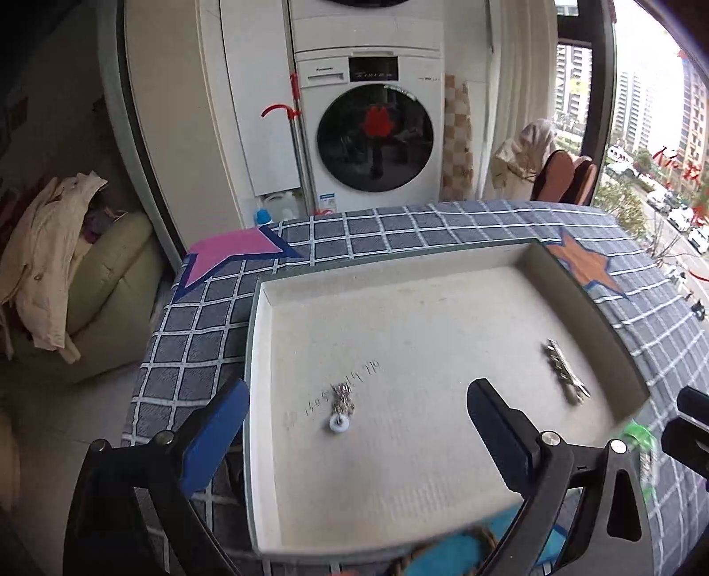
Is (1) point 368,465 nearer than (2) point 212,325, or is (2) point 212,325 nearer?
(1) point 368,465

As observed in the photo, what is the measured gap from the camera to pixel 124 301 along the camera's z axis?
0.600 metres

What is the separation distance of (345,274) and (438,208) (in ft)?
0.690

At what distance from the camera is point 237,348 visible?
0.724 feet

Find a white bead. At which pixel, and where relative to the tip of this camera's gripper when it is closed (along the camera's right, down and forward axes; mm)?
(339, 423), offset (-12, 44, 36)

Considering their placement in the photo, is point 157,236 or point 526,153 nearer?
point 526,153

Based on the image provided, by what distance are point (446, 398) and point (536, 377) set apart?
0.078 m

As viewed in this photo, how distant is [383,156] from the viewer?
1.030m

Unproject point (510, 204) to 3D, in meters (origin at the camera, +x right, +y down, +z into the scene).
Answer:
(0.245, -0.157, 0.369)

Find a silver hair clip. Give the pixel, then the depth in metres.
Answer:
(565, 370), 0.171 metres

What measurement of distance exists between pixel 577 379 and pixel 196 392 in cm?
31.7

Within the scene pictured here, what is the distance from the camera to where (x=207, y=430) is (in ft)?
0.238

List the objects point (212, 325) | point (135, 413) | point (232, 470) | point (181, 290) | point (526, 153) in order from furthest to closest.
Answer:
point (526, 153)
point (181, 290)
point (212, 325)
point (135, 413)
point (232, 470)

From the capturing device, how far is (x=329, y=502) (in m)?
0.132

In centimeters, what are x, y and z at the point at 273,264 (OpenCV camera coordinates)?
(-9.6, -4.4, 29.8)

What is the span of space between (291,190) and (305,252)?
0.953 metres

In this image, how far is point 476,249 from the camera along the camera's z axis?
24.6 cm

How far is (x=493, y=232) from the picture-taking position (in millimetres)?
318

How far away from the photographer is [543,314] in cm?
21.6

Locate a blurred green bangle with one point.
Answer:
[644, 446]

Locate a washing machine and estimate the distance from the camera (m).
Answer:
[377,133], 0.953 m

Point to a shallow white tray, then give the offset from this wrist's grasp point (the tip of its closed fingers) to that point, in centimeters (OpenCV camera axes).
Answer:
(262, 355), offset (-7.1, 0.4, 6.4)
